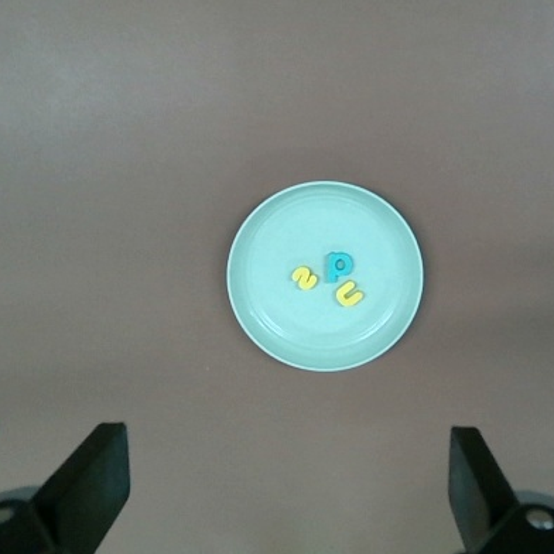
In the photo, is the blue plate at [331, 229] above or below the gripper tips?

above

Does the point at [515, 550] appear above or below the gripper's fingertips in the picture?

below

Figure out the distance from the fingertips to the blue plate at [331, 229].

40.6 centimetres

